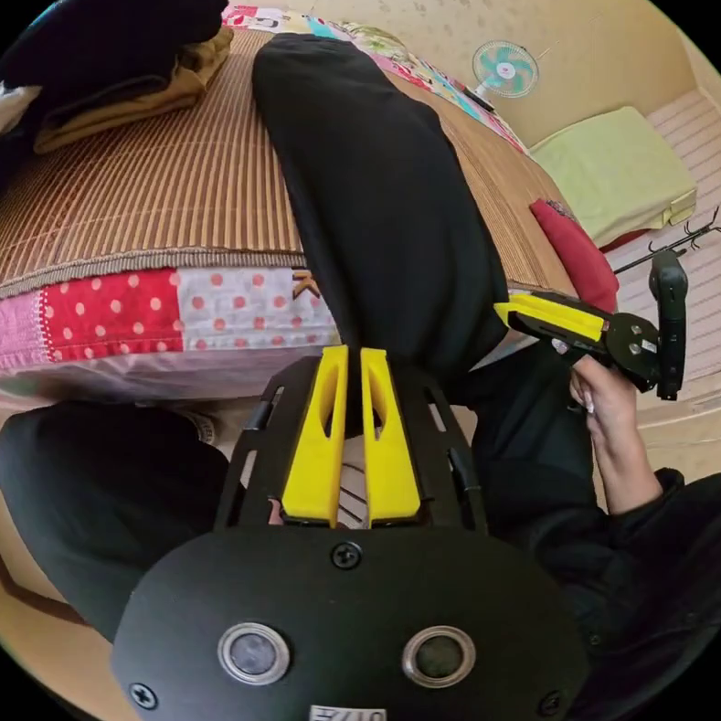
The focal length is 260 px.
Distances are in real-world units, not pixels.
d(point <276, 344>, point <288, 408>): 12cm
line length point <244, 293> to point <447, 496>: 18cm
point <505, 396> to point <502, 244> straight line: 28cm
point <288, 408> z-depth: 9cm
